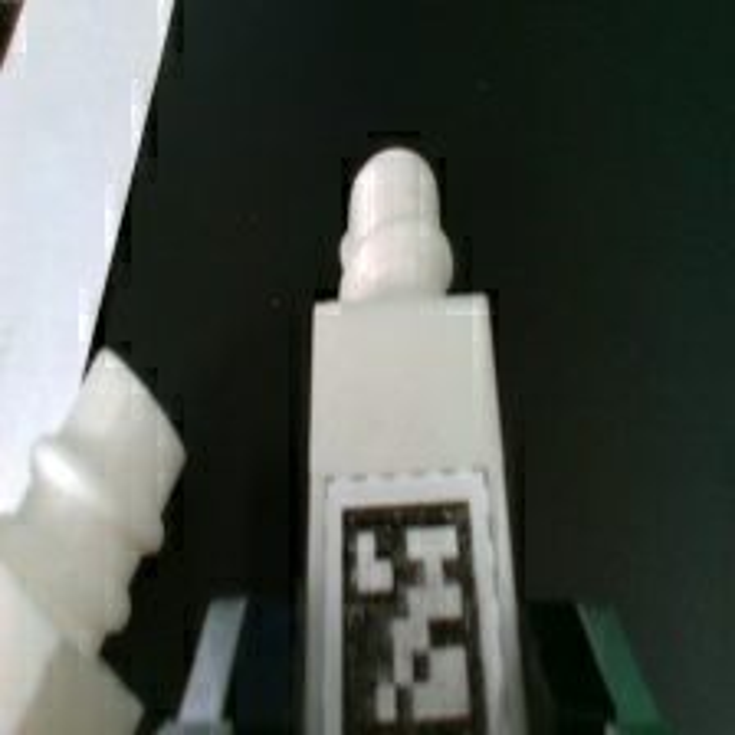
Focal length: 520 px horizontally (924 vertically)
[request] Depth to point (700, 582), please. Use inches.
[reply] Approx. 4.1 inches.
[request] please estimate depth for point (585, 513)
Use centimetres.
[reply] Approx. 11.0 centimetres.
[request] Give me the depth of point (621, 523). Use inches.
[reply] Approx. 4.3 inches.
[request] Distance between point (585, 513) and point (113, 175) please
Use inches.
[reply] Approx. 5.1 inches.
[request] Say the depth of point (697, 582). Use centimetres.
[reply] Approx. 10.5 centimetres.
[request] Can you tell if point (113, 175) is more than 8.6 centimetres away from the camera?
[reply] Yep.
